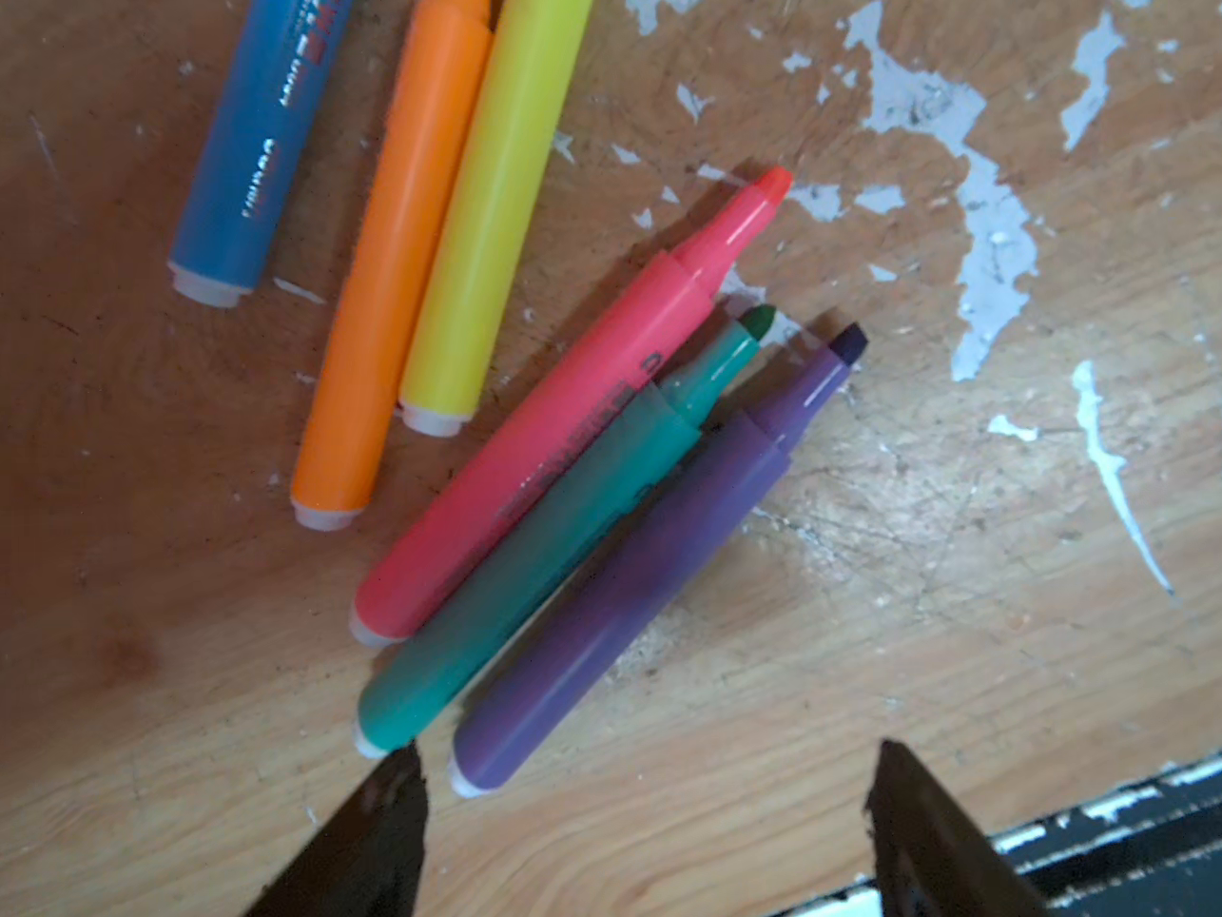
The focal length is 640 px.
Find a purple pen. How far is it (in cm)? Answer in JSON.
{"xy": [591, 630], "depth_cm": 13.5}
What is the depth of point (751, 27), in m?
0.125
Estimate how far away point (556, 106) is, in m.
0.121
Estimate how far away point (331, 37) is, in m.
0.123
